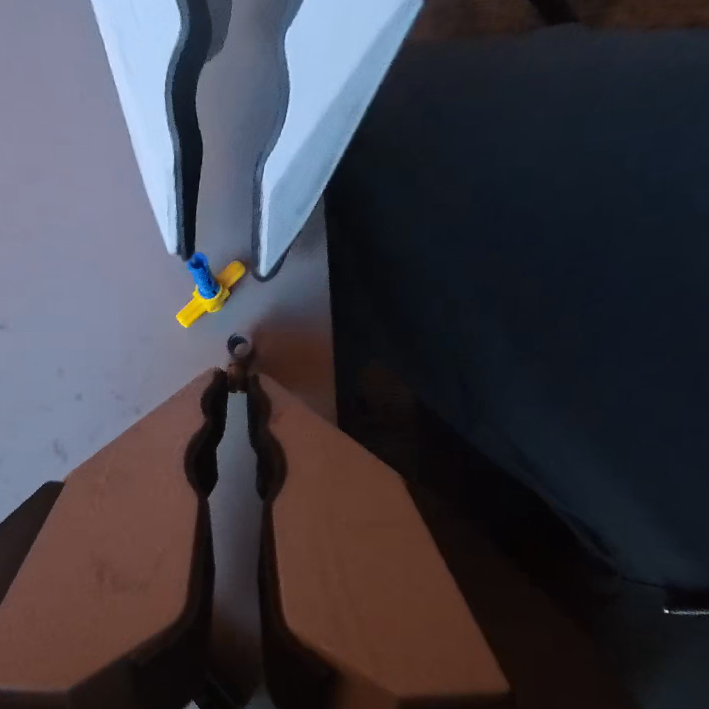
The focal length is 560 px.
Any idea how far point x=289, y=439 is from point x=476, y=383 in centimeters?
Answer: About 20.0cm, straight-line.
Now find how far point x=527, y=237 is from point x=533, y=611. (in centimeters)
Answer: That's roughly 22.8cm.
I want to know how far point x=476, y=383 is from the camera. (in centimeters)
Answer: Close to 29.2cm.
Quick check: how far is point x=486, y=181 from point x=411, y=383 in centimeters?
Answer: About 10.3cm, straight-line.
